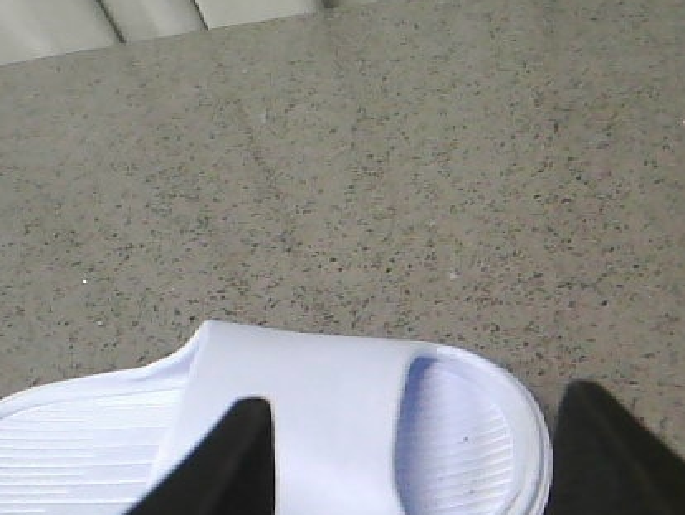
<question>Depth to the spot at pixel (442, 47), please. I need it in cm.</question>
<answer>Approximately 52.0 cm.</answer>
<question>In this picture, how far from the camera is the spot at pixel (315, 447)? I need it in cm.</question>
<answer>About 26.6 cm from the camera.</answer>
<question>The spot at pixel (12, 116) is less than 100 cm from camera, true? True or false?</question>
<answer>true</answer>
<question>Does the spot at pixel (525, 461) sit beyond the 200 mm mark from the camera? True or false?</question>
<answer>true</answer>
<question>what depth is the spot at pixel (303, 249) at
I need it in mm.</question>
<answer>Its depth is about 412 mm.</answer>
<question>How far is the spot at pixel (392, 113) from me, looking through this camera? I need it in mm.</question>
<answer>The depth is 480 mm.</answer>
